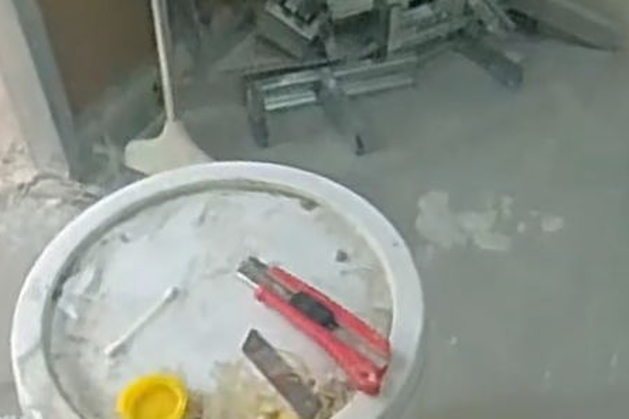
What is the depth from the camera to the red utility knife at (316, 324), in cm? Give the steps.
Edge pixels: (245, 258), (383, 382)
Real size parallel to the image plane ≈ 12.9 cm
Apparent size = √((383 − 245)² + (382 − 258)²) = 186 px
Focal length ≈ 960 px
Distance = focal length × real size / apparent size = 960 × 12.9 / 186 = 66.6 cm
